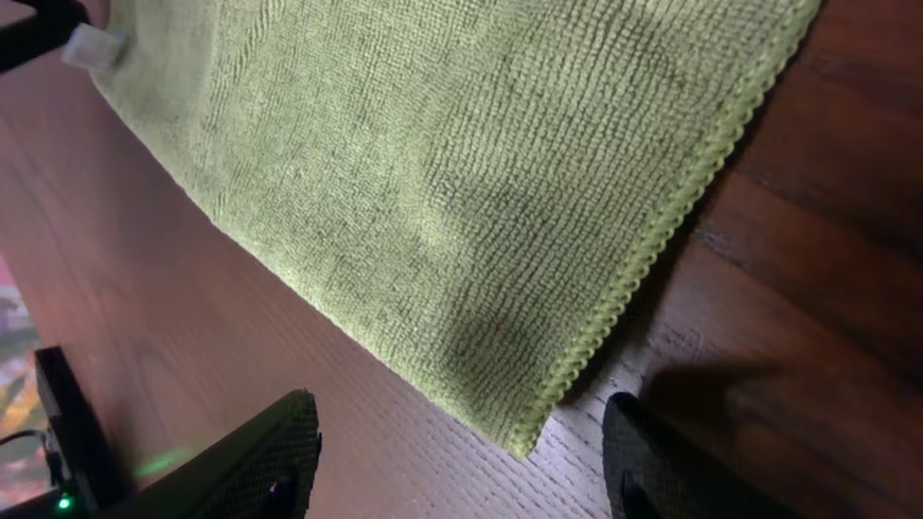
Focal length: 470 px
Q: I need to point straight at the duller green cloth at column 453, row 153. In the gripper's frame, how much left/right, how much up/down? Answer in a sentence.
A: It's 0.1 centimeters to the left and 4.8 centimeters up in the gripper's frame.
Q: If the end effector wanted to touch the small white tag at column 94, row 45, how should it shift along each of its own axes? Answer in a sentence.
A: Move 18.5 centimeters to the left, 7.1 centimeters up and 18.4 centimeters forward.
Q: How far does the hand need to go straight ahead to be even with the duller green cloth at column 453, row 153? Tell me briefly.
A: Around 3.7 centimeters forward.
